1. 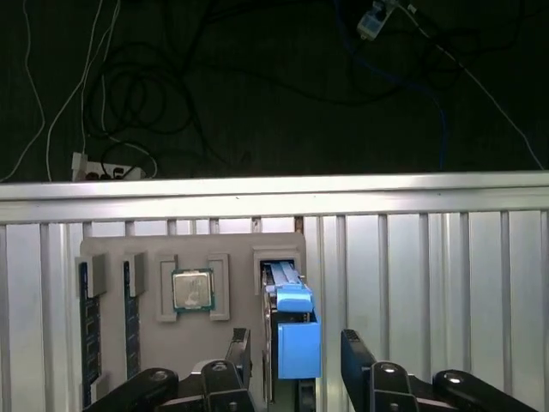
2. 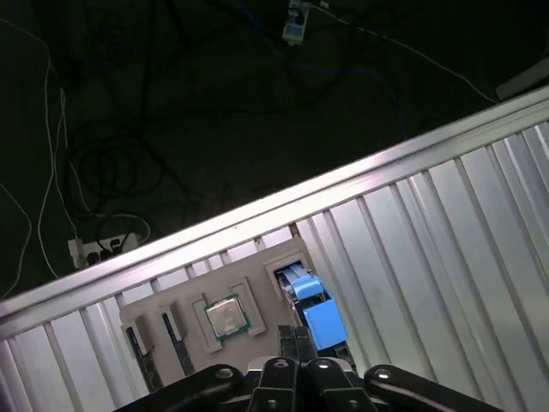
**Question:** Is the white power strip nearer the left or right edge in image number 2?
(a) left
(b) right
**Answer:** (a)

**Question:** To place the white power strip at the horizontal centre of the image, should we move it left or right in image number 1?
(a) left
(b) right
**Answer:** (b)

